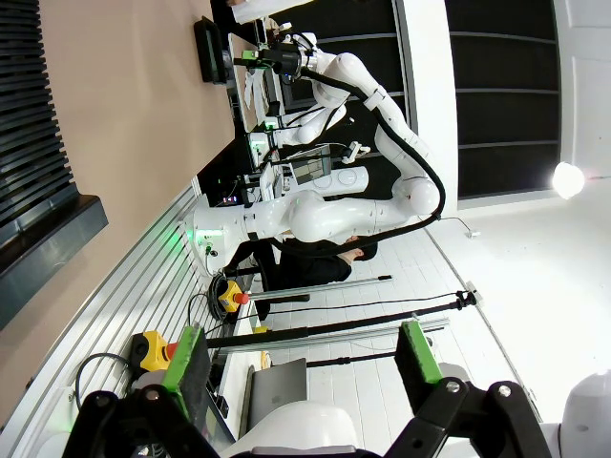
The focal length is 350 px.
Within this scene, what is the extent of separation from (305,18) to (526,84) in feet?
11.802

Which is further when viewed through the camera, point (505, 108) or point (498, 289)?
point (505, 108)

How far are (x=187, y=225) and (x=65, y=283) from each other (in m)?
0.661

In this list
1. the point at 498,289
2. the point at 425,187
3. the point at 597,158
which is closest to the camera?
the point at 425,187

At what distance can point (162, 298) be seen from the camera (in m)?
0.740

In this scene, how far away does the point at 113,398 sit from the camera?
0.094 meters

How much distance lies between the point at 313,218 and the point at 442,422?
0.849m

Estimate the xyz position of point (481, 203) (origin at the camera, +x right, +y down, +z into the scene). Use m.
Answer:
(2.949, -0.509, 5.247)

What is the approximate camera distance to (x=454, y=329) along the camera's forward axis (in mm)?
3116

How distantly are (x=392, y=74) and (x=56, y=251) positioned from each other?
5.100m

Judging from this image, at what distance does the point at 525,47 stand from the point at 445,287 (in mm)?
4038

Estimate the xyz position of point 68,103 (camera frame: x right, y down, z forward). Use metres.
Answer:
(-0.248, -0.137, 0.284)

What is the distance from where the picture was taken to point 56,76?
261 millimetres

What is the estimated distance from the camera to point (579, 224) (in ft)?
13.764

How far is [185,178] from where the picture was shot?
2.015 feet

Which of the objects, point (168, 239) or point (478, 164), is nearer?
point (168, 239)

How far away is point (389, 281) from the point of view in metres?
4.090

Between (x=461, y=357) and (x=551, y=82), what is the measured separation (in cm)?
477.2

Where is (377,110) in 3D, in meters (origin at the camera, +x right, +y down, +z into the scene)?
(0.200, -0.341, 0.895)

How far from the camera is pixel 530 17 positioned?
3828 mm

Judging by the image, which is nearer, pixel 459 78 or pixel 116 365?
pixel 116 365

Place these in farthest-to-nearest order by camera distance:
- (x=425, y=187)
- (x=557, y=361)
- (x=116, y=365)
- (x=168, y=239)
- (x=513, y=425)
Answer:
(x=557, y=361) → (x=425, y=187) → (x=168, y=239) → (x=116, y=365) → (x=513, y=425)

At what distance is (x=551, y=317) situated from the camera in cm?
292.1
